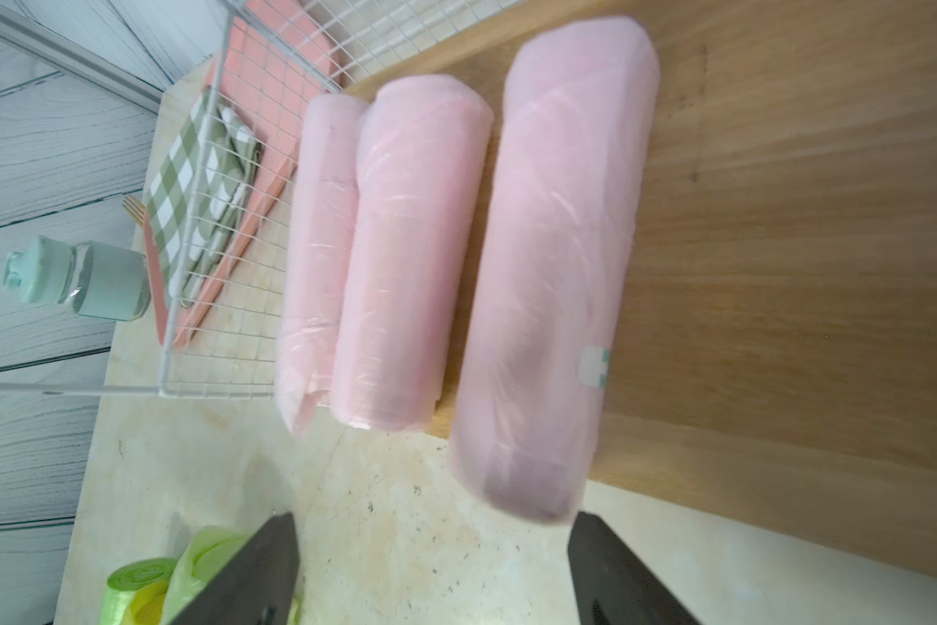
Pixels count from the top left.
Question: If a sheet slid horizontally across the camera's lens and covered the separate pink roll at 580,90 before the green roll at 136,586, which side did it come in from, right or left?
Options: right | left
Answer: right

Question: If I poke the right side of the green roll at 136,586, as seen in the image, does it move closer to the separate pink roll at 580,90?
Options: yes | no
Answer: no

